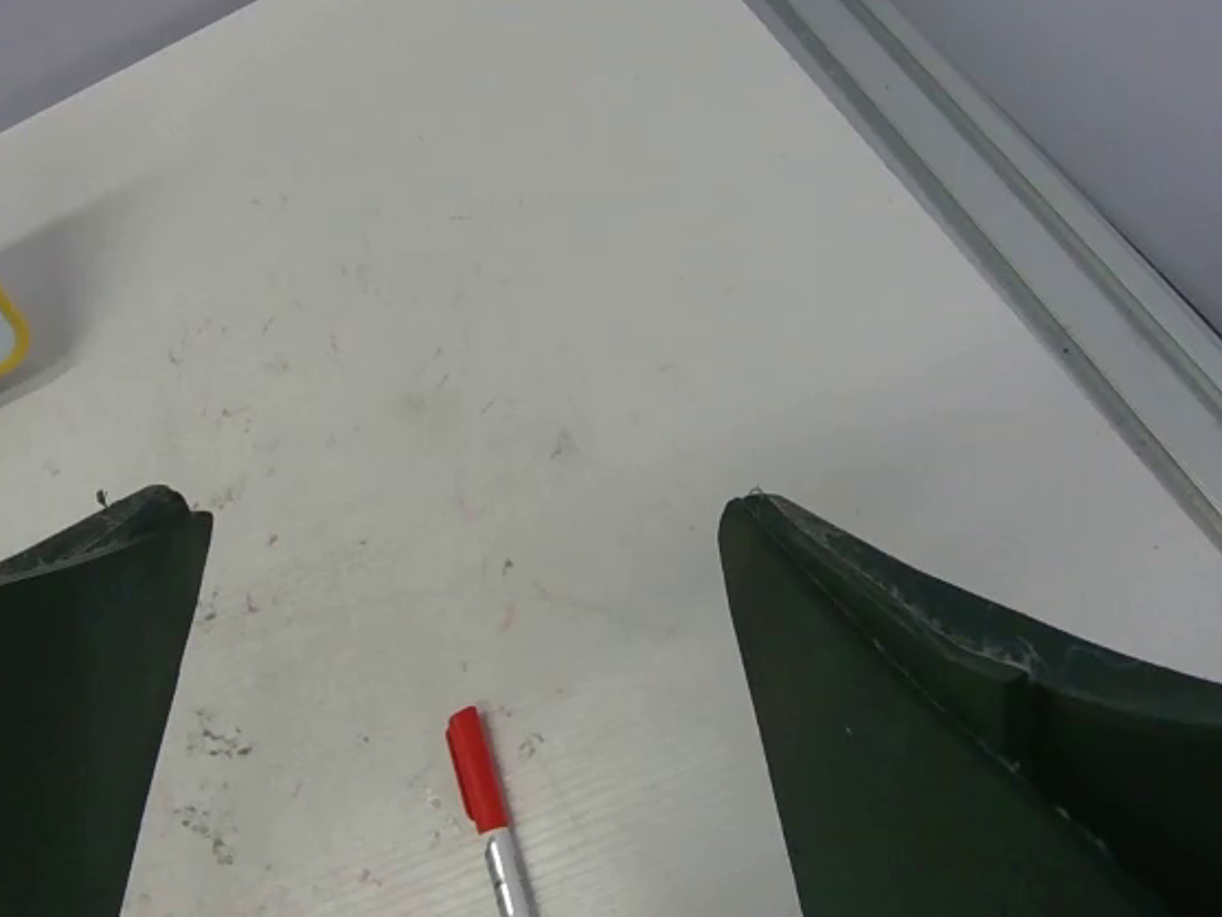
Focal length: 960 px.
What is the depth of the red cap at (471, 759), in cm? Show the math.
Physical size ~ 4.1 cm
Opposite edges: (459, 711), (490, 830)
Size in pixels = sqrt((490 - 459)**2 + (830 - 711)**2) = 123 px
Depth = focal length * physical size / size in pixels = 960 * 4.1 / 123 = 32.0 cm
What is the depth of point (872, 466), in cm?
35.3
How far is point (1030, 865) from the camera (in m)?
0.068
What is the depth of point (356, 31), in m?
0.561
